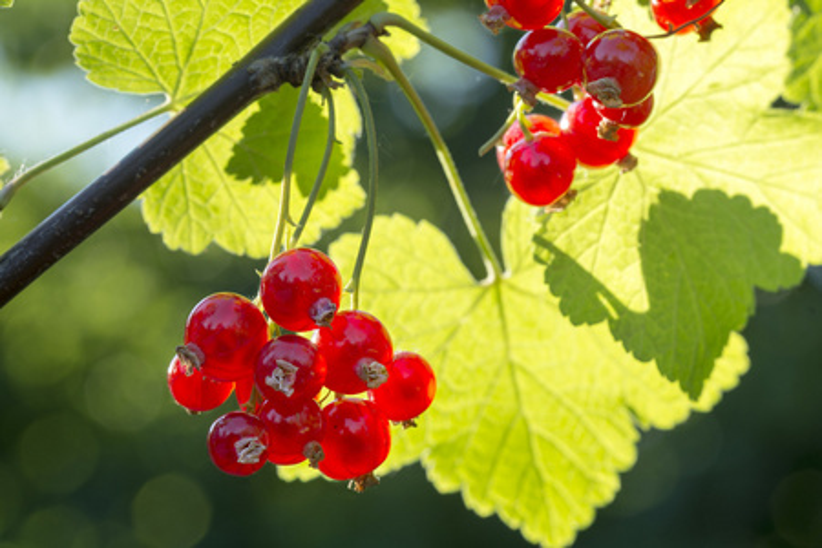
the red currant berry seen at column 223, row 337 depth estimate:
14.6 cm.
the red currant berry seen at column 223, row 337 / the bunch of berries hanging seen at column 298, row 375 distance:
1.0 cm.
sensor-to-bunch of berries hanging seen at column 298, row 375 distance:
14.4 cm.
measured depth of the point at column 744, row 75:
20.0 cm.
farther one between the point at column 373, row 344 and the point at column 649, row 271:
The point at column 649, row 271.
